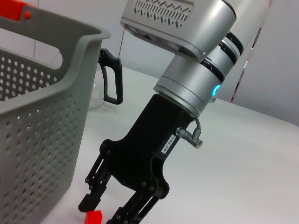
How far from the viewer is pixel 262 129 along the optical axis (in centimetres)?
71.0

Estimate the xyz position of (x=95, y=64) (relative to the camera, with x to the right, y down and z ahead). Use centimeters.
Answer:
(-5.1, -4.9, 28.2)

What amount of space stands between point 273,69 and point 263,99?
0.095 m

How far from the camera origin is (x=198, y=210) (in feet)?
1.223

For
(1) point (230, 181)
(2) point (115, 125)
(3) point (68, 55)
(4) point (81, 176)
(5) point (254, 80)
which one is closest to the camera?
(3) point (68, 55)

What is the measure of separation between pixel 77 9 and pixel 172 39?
495mm

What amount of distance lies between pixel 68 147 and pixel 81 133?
29 millimetres

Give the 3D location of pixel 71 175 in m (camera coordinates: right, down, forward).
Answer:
(-0.086, 0.071, 0.330)

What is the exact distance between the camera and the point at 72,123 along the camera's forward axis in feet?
0.919

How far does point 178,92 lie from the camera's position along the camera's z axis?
265 millimetres

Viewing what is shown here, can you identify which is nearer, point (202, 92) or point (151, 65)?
point (202, 92)

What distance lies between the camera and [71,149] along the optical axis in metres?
0.298

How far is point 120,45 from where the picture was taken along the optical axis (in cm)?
93.2

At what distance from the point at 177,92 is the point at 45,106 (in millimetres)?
117

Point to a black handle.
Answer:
(112, 79)

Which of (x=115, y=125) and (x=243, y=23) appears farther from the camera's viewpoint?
(x=115, y=125)

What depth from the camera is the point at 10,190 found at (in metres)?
0.218

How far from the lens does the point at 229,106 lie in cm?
81.6
